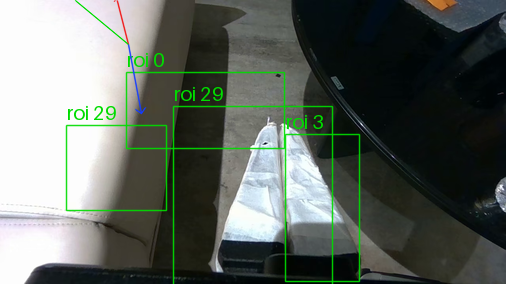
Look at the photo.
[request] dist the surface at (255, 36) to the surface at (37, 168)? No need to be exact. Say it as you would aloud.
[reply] ninety-five centimetres
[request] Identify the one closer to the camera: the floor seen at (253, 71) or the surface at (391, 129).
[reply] the surface at (391, 129)
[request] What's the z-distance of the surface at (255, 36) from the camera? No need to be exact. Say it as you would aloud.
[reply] one hundred seven centimetres
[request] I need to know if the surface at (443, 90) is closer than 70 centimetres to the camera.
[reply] yes
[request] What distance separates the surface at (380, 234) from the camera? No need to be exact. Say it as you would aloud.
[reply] seventy-one centimetres
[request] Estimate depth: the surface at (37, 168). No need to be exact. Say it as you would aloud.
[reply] twenty-eight centimetres
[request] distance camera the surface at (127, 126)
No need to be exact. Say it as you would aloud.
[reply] thirty-three centimetres
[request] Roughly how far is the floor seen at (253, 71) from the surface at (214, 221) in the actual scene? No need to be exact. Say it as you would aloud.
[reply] fifty-seven centimetres
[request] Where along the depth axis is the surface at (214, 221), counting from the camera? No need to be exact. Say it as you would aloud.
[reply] sixty-nine centimetres
